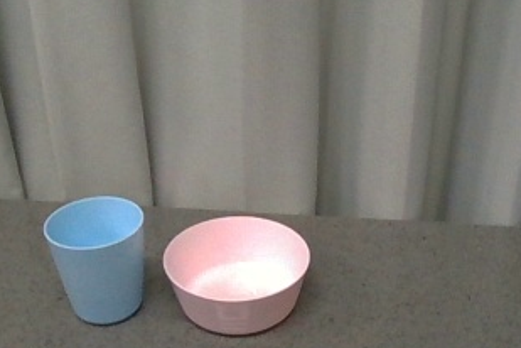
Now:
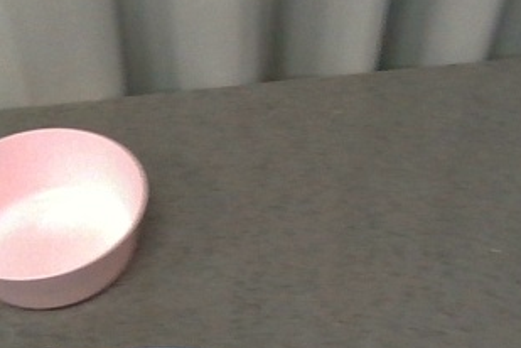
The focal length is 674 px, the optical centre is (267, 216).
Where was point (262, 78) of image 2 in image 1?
[423, 218]
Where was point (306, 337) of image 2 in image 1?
out of view
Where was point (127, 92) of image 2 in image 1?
[315, 212]
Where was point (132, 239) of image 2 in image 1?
[293, 297]
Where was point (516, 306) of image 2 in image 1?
out of view
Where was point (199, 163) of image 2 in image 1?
[357, 265]
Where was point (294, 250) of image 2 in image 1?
[415, 336]
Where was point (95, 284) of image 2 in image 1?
[259, 322]
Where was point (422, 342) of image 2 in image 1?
out of view
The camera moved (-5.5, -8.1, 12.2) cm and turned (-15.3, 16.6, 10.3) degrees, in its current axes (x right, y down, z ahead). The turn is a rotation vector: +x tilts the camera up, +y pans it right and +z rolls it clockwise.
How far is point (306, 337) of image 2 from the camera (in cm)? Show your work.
In image 1: out of view, so can't triangulate
Depth by eye ~ 38.2 cm
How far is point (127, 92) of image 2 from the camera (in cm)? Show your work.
In image 1: (315, 212)
Lens distortion: small
Without the rotation = (315, 212) rotated by (15.3, -16.6, -10.3) degrees = (96, 34)
Disparity in y = 34 - 92 = -58 px
Pixels from centre = 34 - 216 = -182 px
Depth = (focal length * move down - pixels from centre * move ahead) / disparity = (674 * (-8.1) - (-182) * 12.2) / (-58) = (-5459.4 - (-2220.4)) / (-58) = -3239 / (-58) = 55.8 cm
